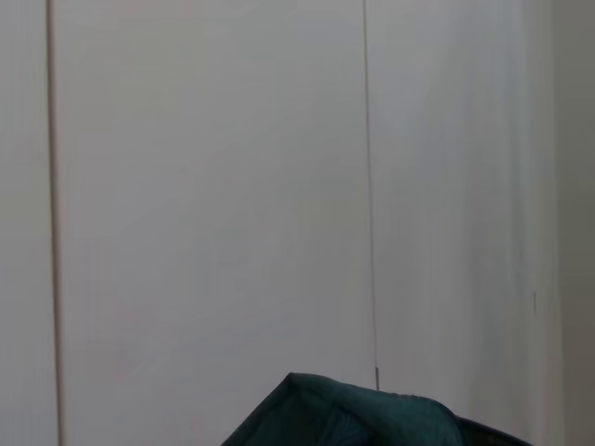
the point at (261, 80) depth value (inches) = 18.1
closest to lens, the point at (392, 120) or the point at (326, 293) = point at (326, 293)
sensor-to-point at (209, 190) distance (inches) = 15.9
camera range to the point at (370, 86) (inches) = 24.4
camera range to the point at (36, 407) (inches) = 11.6
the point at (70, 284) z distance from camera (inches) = 12.3
